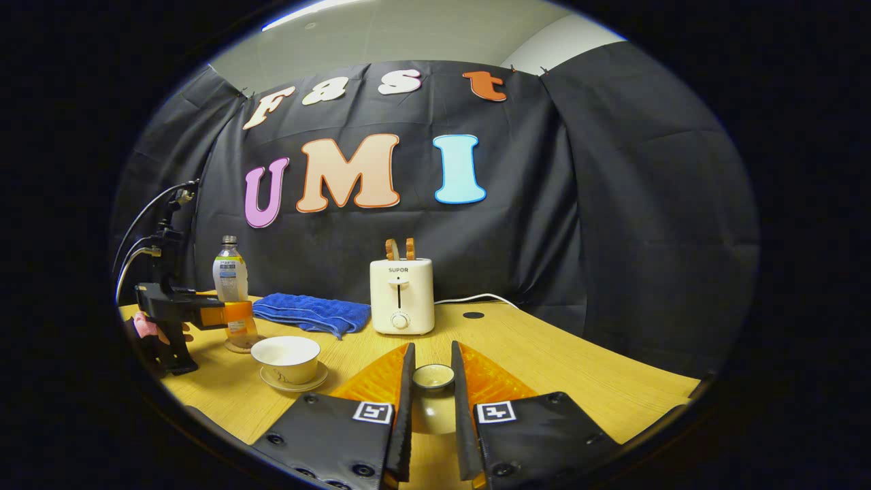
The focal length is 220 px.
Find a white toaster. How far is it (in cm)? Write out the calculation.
Location: (400, 278)
Opposite edges: (371, 298), (433, 295)
Size in the image = sqrt((433 - 371)^2 + (298 - 295)^2) = 62 px
Physical size ≈ 12.7 cm
Distance from the camera = focal length * physical size / size in the image = 220 * 12.7 / 62 = 45.1 cm
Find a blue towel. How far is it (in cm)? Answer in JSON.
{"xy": [337, 317], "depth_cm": 44.8}
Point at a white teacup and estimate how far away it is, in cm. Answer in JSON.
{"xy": [286, 354], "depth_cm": 19.7}
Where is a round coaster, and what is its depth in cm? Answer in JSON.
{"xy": [322, 371], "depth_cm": 21.1}
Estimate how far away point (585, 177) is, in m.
0.593
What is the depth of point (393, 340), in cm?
39.7
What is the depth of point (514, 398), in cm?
7.1
